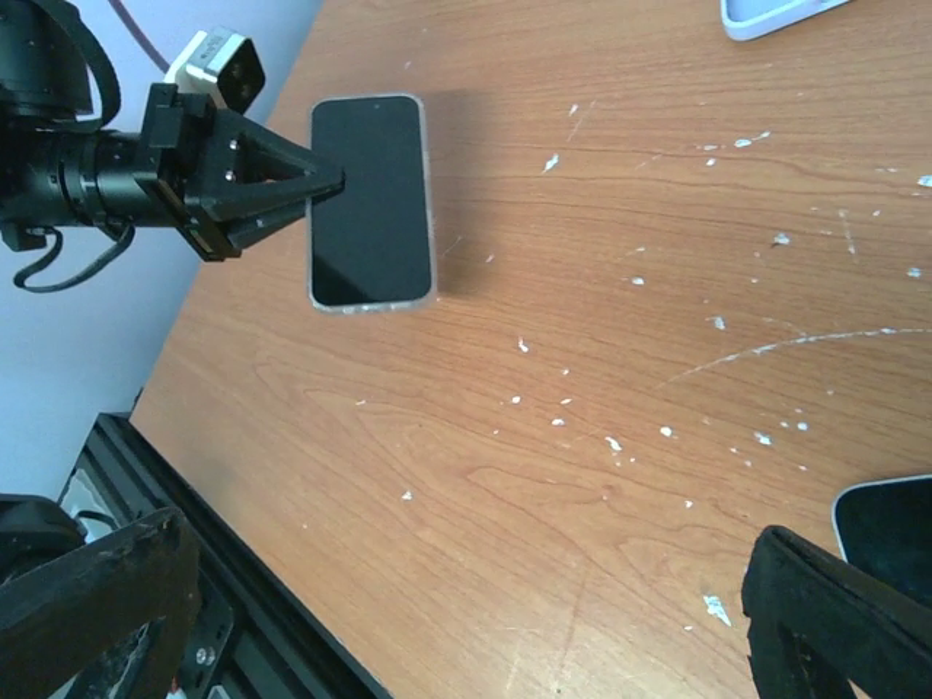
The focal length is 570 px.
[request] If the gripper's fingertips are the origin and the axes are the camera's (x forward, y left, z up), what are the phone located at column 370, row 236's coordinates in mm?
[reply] (243, 58, 98)
